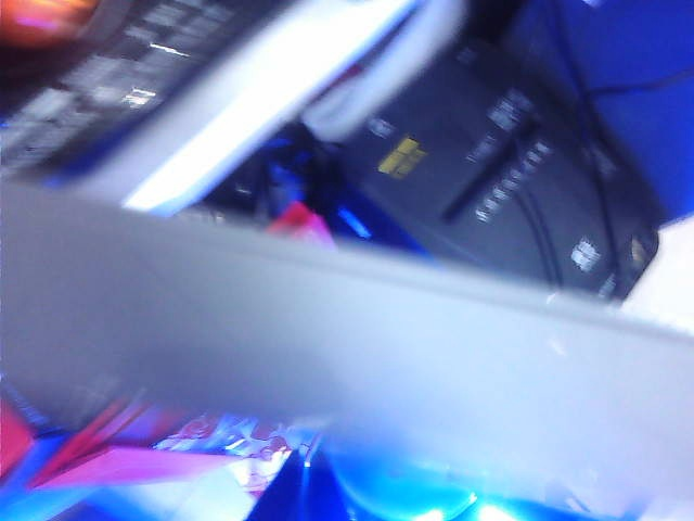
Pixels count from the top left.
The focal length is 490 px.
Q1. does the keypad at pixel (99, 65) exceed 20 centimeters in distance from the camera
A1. yes

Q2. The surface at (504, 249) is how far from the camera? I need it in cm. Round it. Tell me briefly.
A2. Seen from the camera, the surface at (504, 249) lies at a depth of 66 centimeters.

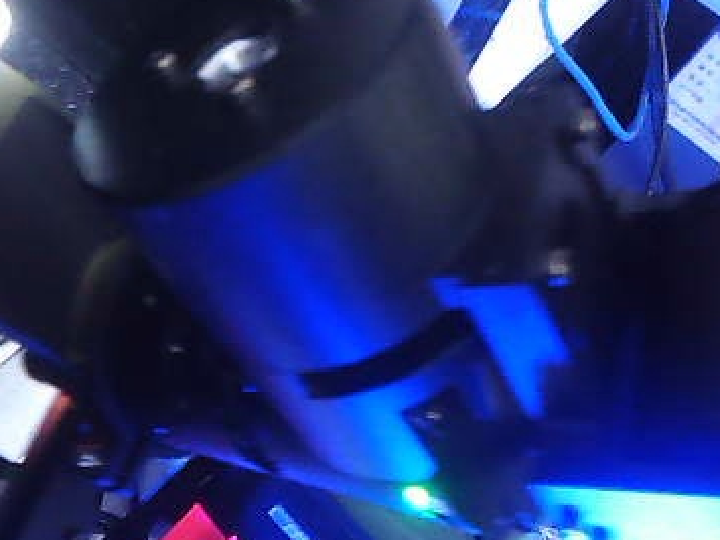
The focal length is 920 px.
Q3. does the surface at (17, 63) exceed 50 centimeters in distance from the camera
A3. no

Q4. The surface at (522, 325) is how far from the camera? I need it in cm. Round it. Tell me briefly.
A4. Seen from the camera, the surface at (522, 325) lies at a depth of 15 centimeters.

